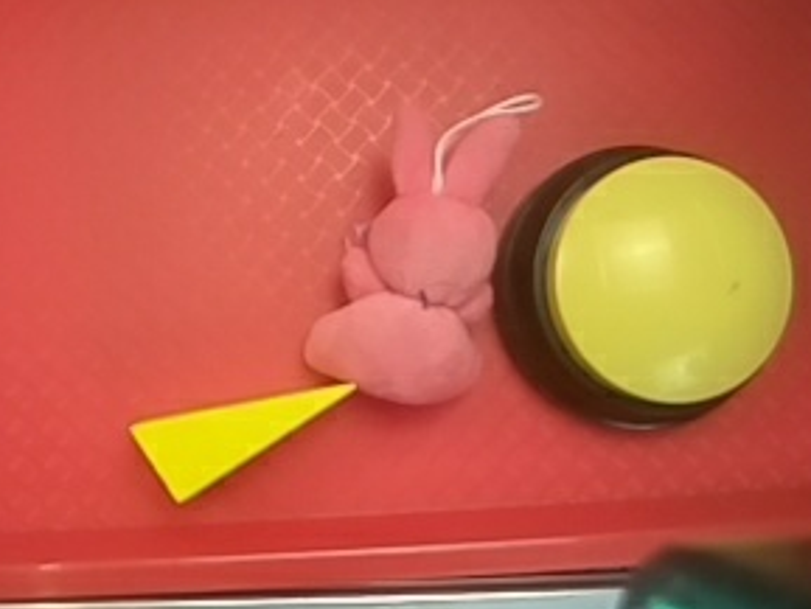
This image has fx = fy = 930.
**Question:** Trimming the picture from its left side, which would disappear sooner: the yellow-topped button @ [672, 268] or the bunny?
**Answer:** the bunny

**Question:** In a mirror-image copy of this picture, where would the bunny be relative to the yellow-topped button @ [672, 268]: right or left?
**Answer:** right

